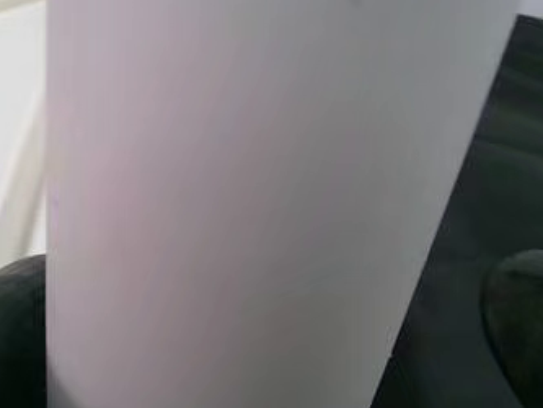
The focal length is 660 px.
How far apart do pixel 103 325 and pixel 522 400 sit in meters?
0.054

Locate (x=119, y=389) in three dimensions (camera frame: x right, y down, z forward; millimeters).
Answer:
(-14, 17, 62)

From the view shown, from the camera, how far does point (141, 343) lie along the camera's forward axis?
58 millimetres

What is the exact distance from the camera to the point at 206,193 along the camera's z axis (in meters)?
0.052

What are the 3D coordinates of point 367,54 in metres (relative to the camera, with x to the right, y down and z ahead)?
(0.007, -0.011, 0.049)

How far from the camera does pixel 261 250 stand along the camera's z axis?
54 millimetres

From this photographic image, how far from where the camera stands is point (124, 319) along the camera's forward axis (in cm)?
5.8

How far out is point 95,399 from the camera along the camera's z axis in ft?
0.209

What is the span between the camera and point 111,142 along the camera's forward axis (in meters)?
0.054

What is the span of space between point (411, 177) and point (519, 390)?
0.142 feet

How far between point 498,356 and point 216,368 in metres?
0.049

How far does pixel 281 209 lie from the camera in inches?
2.10

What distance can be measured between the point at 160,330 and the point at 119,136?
0.017 metres

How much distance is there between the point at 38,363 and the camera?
70 mm

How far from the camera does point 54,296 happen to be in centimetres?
6.4

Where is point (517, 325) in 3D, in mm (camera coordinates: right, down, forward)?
(32, 16, 86)
